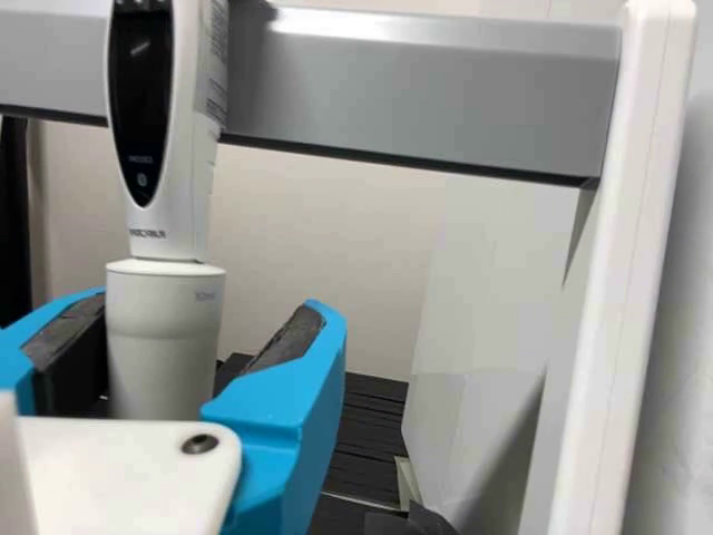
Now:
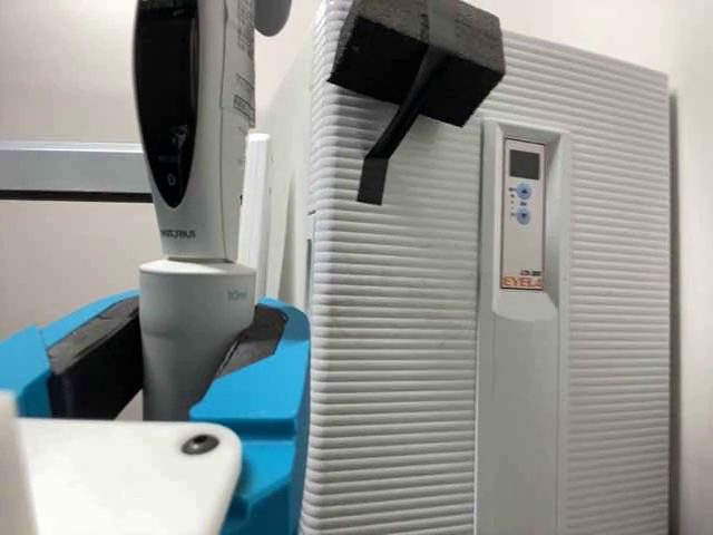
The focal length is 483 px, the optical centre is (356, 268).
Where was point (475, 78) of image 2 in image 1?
out of view
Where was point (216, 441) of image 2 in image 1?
on the gripper
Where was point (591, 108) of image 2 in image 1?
out of view
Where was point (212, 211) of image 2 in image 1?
moved
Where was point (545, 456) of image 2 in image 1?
out of view
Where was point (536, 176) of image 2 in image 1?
out of view
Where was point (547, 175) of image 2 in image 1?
out of view
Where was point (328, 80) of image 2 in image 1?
out of view
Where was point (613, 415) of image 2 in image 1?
out of view
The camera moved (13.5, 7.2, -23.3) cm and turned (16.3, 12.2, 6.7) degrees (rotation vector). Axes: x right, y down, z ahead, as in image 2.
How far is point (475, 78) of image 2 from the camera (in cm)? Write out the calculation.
Same point in image 1: out of view, so can't triangulate
Estimated depth ≈ 31.0 cm
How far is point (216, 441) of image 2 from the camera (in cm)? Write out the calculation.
Same point in image 1: it moves with the camera, so can't triangulate
Estimated depth ≈ 6.7 cm
